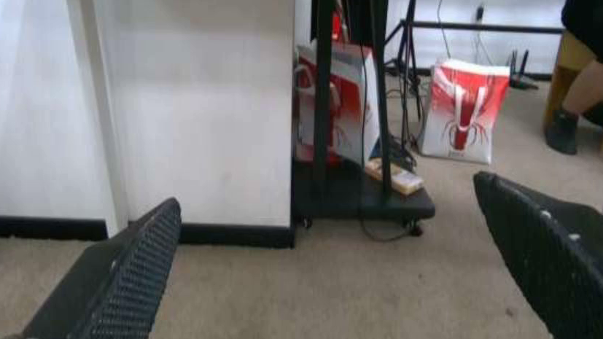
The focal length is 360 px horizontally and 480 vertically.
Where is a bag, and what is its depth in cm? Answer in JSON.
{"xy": [467, 94], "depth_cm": 142.6}
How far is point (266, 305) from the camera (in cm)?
80.4
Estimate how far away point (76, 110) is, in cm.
86.5
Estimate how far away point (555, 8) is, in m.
2.813
